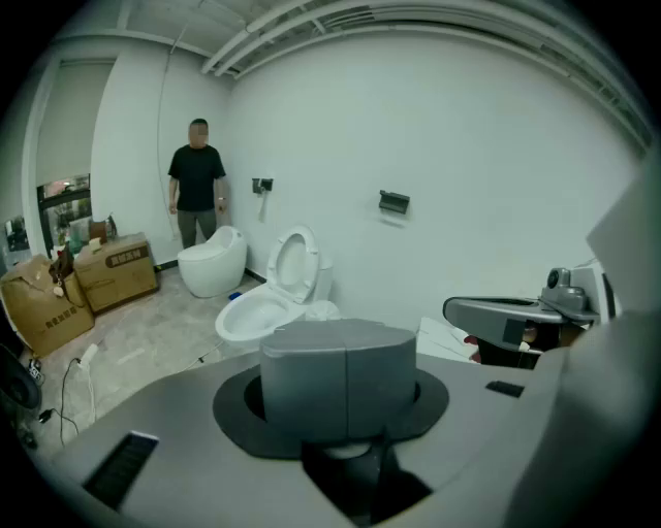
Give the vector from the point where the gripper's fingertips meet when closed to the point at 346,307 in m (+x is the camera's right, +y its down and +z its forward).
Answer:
(0.118, 0.286, 1.104)

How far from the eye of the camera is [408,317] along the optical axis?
999mm

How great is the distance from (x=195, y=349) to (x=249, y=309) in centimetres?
50.1

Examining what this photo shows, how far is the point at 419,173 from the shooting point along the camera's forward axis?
74.6 cm

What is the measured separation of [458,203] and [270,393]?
3.450 feet

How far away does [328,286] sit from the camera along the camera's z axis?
1.024 metres

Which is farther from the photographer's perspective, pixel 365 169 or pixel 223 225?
pixel 223 225

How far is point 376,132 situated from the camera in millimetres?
777

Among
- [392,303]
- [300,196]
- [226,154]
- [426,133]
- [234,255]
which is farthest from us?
[226,154]

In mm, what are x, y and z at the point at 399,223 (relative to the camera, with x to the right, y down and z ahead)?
(414, -255, 882)

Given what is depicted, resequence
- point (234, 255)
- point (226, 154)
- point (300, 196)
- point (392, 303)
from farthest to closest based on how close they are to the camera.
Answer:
1. point (226, 154)
2. point (234, 255)
3. point (300, 196)
4. point (392, 303)

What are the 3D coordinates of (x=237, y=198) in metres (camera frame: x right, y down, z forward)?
(-1.037, -0.744, 1.504)

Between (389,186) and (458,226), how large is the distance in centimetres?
46.1

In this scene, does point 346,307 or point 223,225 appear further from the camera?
point 223,225

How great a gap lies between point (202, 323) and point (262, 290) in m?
0.638

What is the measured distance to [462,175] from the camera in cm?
63.6

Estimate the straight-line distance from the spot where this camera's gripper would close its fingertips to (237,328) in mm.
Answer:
899

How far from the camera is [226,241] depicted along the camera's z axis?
51.93 inches

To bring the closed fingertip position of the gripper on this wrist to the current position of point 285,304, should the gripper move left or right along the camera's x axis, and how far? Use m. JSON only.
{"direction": "left", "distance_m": 0.276}

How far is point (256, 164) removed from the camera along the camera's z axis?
127.1 cm

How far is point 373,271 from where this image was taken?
1039mm

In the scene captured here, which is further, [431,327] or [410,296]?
[410,296]

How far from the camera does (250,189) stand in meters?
1.384

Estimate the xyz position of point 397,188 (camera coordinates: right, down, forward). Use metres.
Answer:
(0.394, -0.459, 0.831)

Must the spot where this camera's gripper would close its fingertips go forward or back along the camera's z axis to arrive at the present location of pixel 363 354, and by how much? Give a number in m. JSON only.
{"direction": "back", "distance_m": 0.056}

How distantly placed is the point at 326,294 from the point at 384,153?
0.974 m

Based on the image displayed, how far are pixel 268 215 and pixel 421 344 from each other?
150.3 cm
